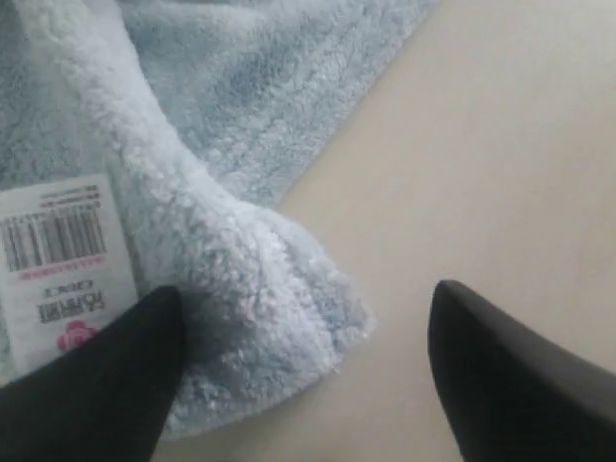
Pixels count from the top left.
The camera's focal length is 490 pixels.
Which is the more distant of the surface at [158, 173] and the surface at [126, 382]?
=> the surface at [158, 173]
Which is the more distant of the towel at [238, 232] and the bench at [508, 133]?
=> the bench
How far does the surface at [590, 298] lie from the point of view of this shot, in cm? Roughly is fine.
=> approx. 14cm
What's the distance to the surface at [467, 238] from the camera position, in cm? Roughly is fine.
=> approx. 15cm
What distance separates the surface at [394, 53] from the camera, in cm? Roughly is fine.
=> approx. 16cm
